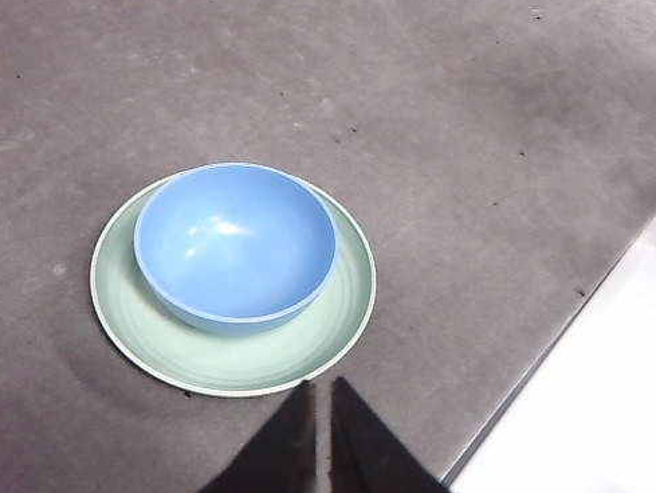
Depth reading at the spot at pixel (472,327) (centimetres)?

46.4

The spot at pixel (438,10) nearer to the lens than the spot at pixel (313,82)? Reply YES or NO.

NO

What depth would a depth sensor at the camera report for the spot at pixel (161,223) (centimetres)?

44.2

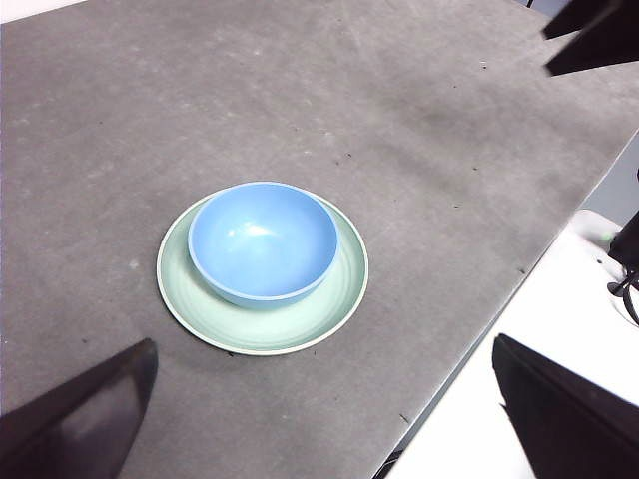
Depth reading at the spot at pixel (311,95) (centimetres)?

64.9

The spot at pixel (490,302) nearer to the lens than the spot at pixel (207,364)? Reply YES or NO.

NO

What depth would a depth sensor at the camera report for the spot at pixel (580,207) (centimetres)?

57.5

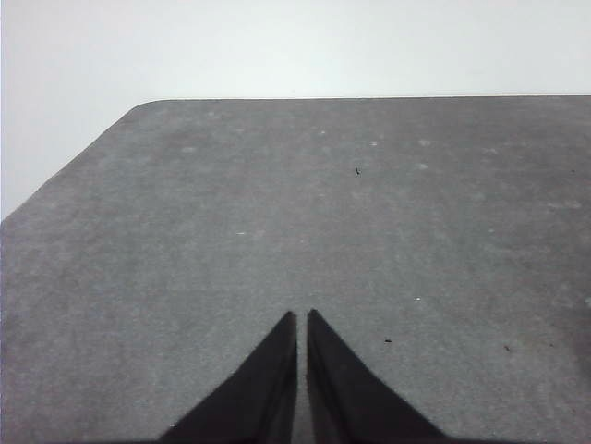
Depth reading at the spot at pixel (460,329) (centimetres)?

27.3

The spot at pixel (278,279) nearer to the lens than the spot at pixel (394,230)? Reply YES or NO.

YES

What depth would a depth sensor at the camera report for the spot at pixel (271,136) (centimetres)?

56.4

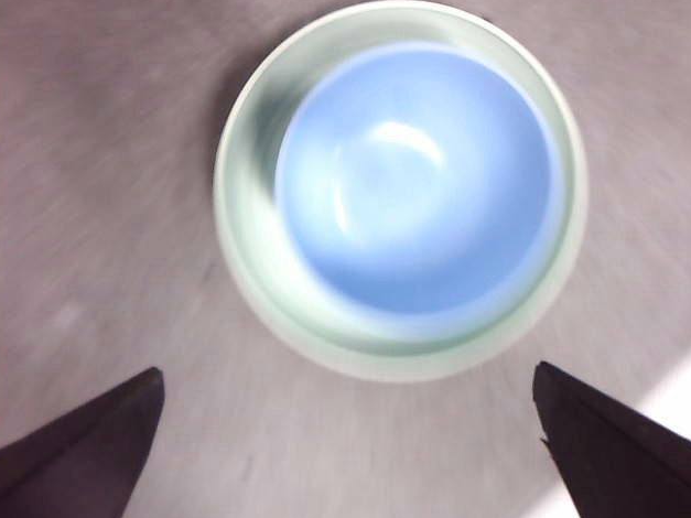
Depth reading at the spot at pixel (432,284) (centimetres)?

26.9

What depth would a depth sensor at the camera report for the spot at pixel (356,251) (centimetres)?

28.0

